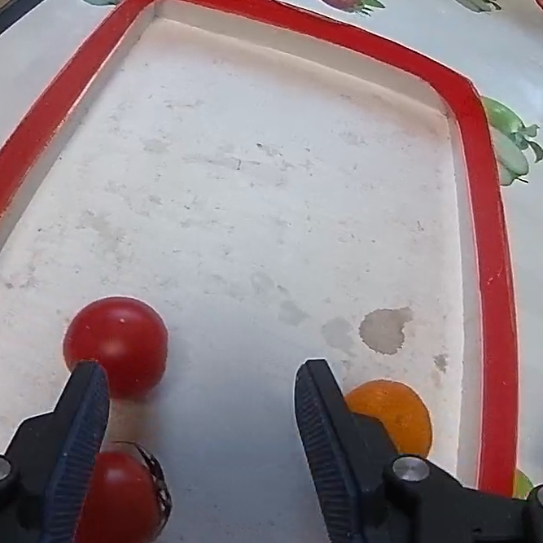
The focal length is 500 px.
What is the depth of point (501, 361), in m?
0.165
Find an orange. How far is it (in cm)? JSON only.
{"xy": [390, 402], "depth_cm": 14.4}
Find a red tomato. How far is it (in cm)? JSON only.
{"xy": [119, 333], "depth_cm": 14.4}
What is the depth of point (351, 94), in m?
0.270
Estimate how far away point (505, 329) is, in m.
0.170
